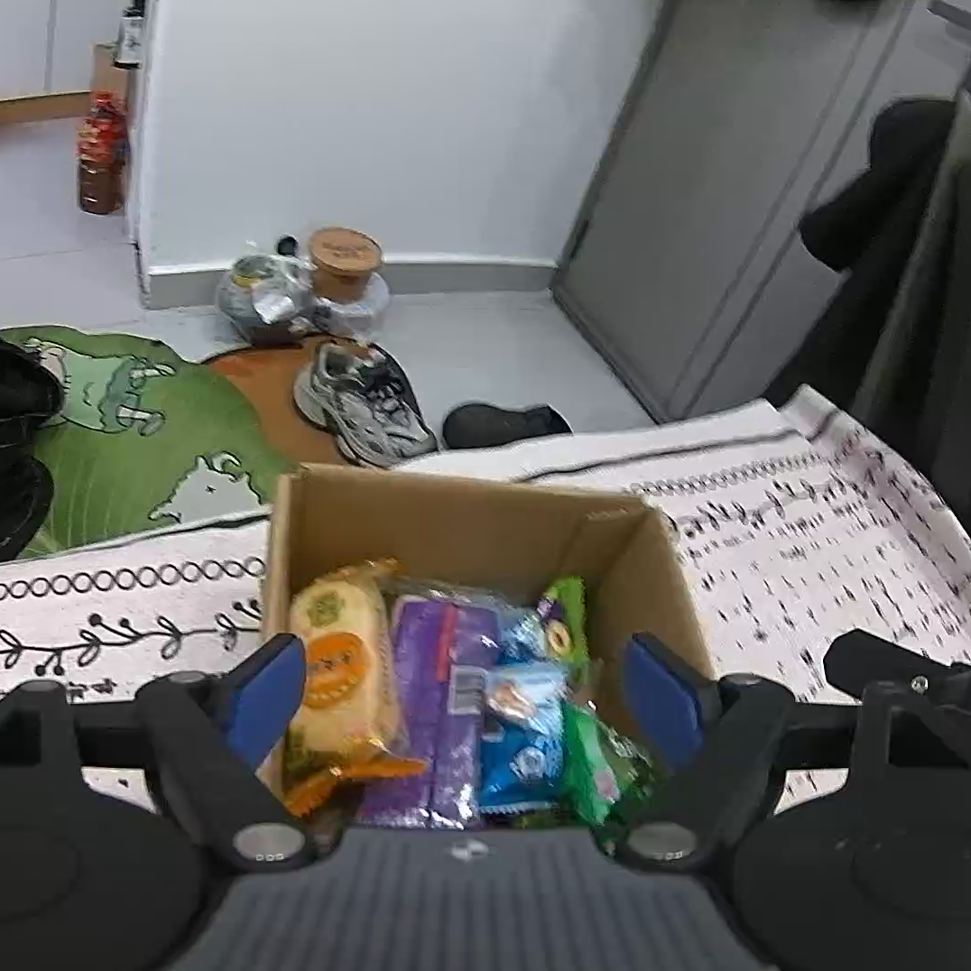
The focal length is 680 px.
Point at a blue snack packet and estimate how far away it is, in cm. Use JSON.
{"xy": [520, 756], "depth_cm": 22.6}
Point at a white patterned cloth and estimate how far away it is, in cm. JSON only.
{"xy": [811, 536], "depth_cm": 43.1}
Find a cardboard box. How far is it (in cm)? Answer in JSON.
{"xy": [510, 540], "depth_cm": 28.3}
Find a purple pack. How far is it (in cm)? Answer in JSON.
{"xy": [445, 646], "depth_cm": 26.0}
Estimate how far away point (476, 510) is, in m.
0.268
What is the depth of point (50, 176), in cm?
137.3
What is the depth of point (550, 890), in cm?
5.3
